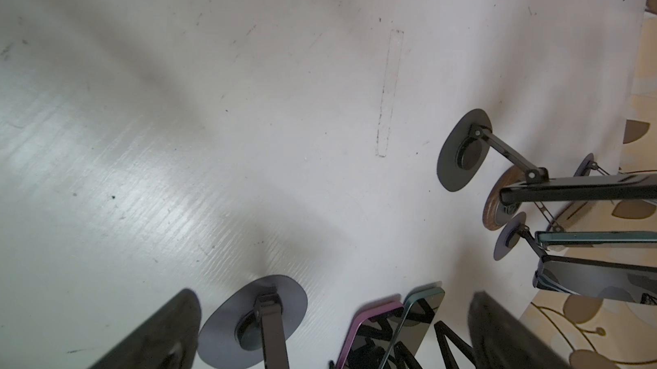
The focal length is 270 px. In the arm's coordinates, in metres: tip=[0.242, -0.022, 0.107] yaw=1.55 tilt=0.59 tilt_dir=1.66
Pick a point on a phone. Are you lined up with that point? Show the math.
Phone: at (421, 304)
Going straight down, the gripper lands at: (248, 185)
Gap right in the image ≈ 0.184 m
Gap up in the image ≈ -0.212 m
Image right, in the arm's axes = (cos(yaw), sin(yaw)) = (cos(1.55), sin(1.55)) = (0.021, 1.000)
Image up, in the arm's axes = (-sin(yaw), cos(yaw)) = (-1.000, 0.021)
Move = gap right × image right + gap up × image up = 0.184 × (0.021, 1.000) + (-0.212) × (-1.000, 0.021) = (0.216, 0.180) m
New position = tip + move = (0.242, -0.022) + (0.216, 0.180) = (0.458, 0.158) m
Length of the move = √(0.216² + 0.180²) = 0.281 m
Lined up (within 0.02 m)? 0.281 ≥ 0.02, so no
